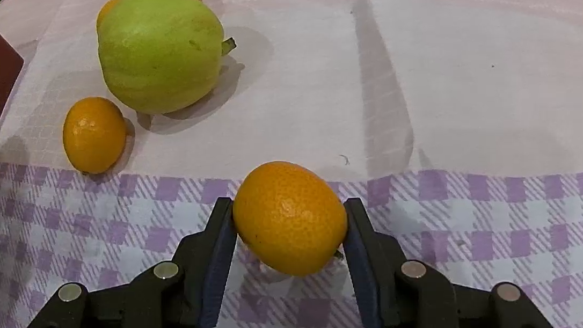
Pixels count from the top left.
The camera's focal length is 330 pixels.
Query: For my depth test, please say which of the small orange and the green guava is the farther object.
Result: The green guava.
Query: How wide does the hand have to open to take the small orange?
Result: 1.4 inches.
